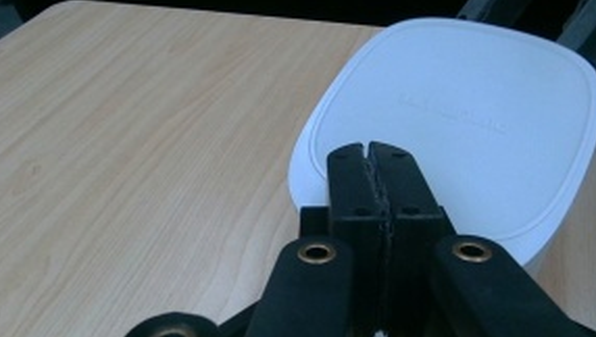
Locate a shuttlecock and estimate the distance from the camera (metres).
I can't spot any shuttlecock.
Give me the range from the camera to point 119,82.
0.392 m
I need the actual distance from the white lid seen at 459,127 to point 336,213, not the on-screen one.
0.060 m
